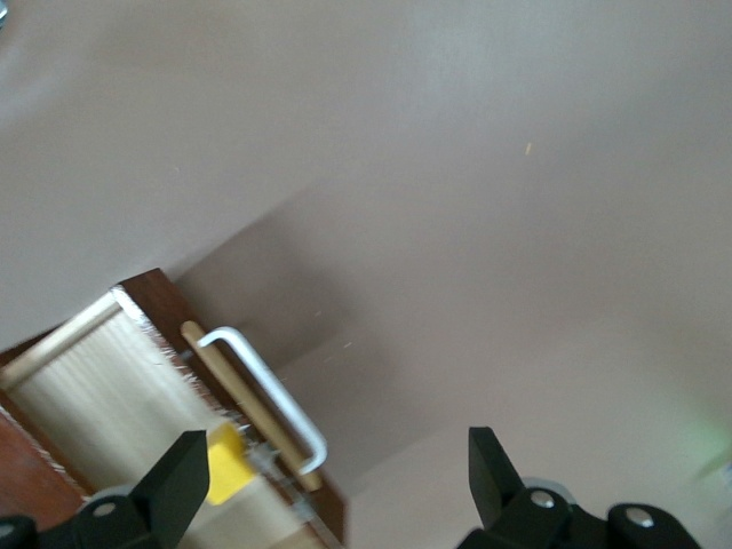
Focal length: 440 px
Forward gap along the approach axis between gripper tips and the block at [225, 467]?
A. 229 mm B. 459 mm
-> A. 229 mm
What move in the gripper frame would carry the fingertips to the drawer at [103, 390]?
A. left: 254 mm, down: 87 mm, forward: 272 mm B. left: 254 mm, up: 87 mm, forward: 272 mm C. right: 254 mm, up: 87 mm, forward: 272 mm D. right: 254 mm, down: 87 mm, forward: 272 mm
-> A. left: 254 mm, down: 87 mm, forward: 272 mm
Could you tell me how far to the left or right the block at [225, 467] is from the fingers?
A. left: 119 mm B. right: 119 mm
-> A. left: 119 mm
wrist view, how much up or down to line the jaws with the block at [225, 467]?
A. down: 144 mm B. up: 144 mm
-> A. down: 144 mm
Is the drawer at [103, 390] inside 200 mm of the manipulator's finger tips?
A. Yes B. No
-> B. No
